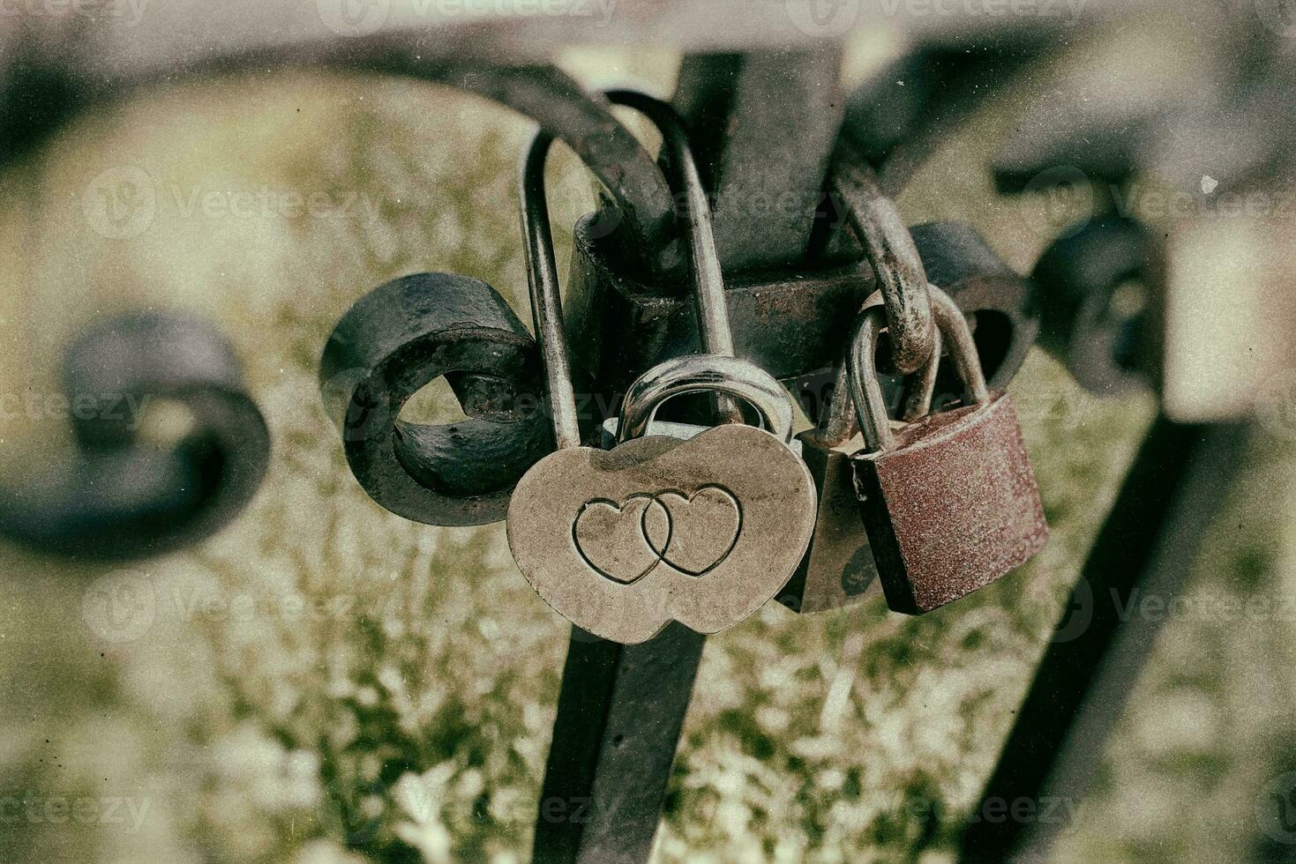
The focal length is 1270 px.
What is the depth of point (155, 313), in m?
0.362
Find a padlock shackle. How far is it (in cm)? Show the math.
Location: (549, 265)
Opposite edges: (574, 444), (655, 100)
Span in the image = √((655 − 574)² + (444 − 100)²) = 353 px
True span ≈ 7.0 cm
Depth = focal length × true span ÷ span in the image = 1270 × 7.0 ÷ 353 = 25.2 cm
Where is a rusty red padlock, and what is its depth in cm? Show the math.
Location: (942, 478)
Opposite edges: (932, 286), (961, 595)
Span in the image = √((961 − 932)² + (595 − 286)²) = 310 px
True span ≈ 6.6 cm
Depth = focal length × true span ÷ span in the image = 1270 × 6.6 ÷ 310 = 27.0 cm
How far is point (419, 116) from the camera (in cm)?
35.2
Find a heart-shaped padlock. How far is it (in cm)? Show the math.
Location: (656, 485)
Opposite edges: (629, 100), (679, 621)
Span in the image = √((679 − 629)² + (621 − 100)²) = 523 px
True span ≈ 10.0 cm
Depth = focal length × true span ÷ span in the image = 1270 × 10.0 ÷ 523 = 24.3 cm
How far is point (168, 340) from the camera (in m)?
0.354
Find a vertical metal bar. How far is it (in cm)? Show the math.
Location: (763, 145)
Opposite edges: (761, 52), (763, 267)
Span in the image = √((763 − 761)² + (267 − 52)²) = 215 px
True span ≈ 4.4 cm
Depth = focal length × true span ÷ span in the image = 1270 × 4.4 ÷ 215 = 26.0 cm
